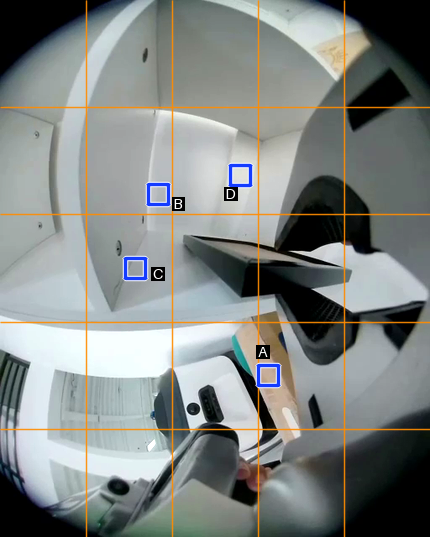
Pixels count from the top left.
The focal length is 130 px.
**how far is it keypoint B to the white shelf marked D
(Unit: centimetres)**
That's roughly 19.3 cm.

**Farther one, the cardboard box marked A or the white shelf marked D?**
The cardboard box is the more distant one.

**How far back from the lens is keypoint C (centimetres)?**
It's about 14.0 cm away.

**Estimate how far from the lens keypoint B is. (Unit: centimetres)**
That's 24.1 cm.

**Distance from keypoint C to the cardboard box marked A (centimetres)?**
Roughly 48.4 cm.

